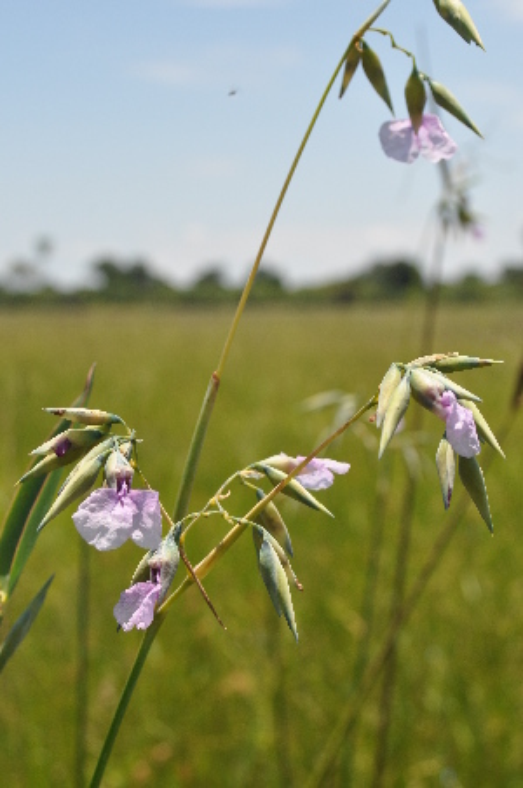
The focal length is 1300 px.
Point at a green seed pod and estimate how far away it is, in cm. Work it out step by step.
Position in the image: (276, 584)
Opposite edges: (262, 539), (297, 638)
Apparent size = √((297 − 262)² + (638 − 539)²) = 105 px
True size ≈ 1.9 cm
Depth = focal length × true size / apparent size = 1300 × 1.9 / 105 = 23.5 cm
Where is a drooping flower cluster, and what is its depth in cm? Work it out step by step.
Position in the image: (445, 408)
Opposite edges: (412, 361), (490, 529)
Apparent size = √((490 − 412)² + (529 − 361)²) = 185 px
True size ≈ 3.3 cm
Depth = focal length × true size / apparent size = 1300 × 3.3 / 185 = 23.2 cm
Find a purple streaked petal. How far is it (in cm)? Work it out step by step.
Position in the image: (319, 473)
Opposite edges: (297, 478), (349, 466)
Apparent size = √((349 − 297)² + (478 − 466)²) = 53 px
True size ≈ 1.0 cm
Depth = focal length × true size / apparent size = 1300 × 1.0 / 53 = 24.5 cm
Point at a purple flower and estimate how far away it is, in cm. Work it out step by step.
Position in the image: (152, 588)
Opposite edges: (124, 630), (180, 525)
Apparent size = √((180 − 124)² + (630 − 525)²) = 119 px
True size ≈ 2.1 cm
Depth = focal length × true size / apparent size = 1300 × 2.1 / 119 = 22.9 cm
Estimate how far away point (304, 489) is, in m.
0.247
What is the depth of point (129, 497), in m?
0.226
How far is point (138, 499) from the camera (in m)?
0.226
